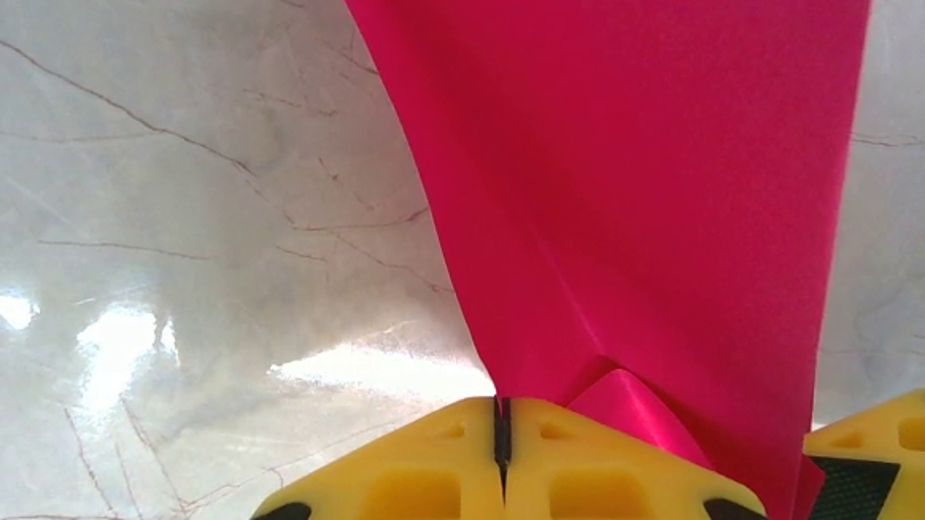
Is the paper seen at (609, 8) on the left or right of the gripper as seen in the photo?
right
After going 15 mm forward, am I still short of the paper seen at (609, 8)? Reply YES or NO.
YES.
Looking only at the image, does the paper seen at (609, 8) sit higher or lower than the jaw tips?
Higher.
